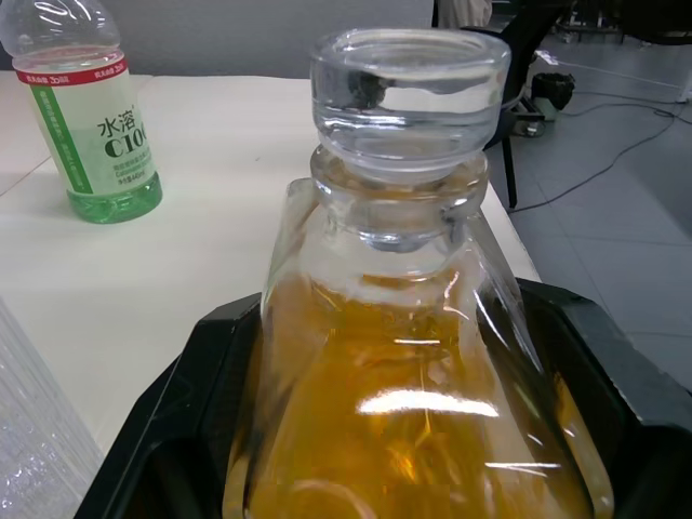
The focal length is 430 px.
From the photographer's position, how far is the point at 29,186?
34.6 centimetres

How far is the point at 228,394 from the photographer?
0.06 meters

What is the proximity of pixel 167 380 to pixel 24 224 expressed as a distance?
0.32 metres

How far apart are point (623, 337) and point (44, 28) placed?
312 millimetres

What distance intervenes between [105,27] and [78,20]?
0.048 ft

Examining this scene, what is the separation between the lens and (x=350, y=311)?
8.0 centimetres

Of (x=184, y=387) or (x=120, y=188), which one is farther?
(x=120, y=188)

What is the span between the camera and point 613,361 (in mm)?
63

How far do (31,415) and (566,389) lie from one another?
0.446 feet

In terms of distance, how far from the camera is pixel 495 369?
0.07 metres

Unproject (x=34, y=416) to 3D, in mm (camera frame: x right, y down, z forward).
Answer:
(-89, 45, 119)

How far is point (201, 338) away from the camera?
0.07 metres

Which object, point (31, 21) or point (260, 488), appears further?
point (31, 21)

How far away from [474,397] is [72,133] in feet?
0.97

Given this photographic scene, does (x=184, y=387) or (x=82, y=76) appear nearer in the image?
(x=184, y=387)

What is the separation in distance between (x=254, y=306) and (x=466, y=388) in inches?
1.63

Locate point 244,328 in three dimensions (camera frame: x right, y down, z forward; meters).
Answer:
(-0.018, 0.012, 0.076)

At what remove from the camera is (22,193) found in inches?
13.32

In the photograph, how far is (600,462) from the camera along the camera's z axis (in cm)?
6.3

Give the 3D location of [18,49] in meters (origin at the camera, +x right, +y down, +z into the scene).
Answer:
(-0.192, -0.122, 0.247)

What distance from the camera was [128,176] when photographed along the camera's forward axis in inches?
11.55
